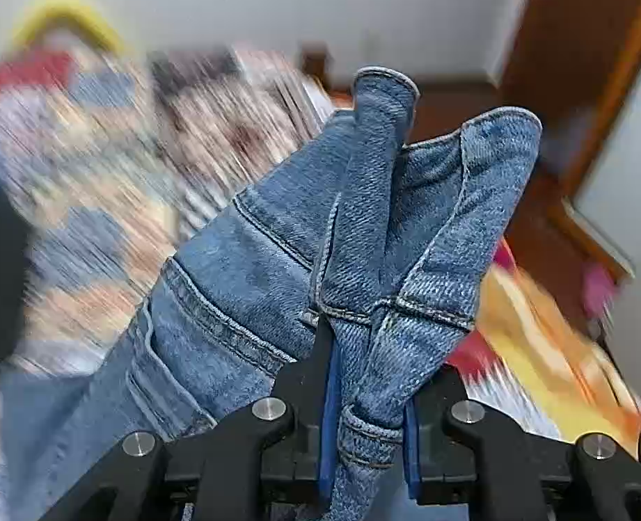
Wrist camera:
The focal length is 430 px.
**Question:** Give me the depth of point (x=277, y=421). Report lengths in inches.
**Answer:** Around 3.1 in.

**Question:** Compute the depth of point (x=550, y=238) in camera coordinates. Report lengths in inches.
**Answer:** Around 51.7 in.

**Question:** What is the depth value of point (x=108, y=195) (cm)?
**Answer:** Around 40.5 cm.

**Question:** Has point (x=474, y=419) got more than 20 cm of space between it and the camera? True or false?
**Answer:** False.

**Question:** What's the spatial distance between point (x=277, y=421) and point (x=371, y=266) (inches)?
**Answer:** Around 2.0 in.

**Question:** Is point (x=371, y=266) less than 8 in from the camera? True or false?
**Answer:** True.

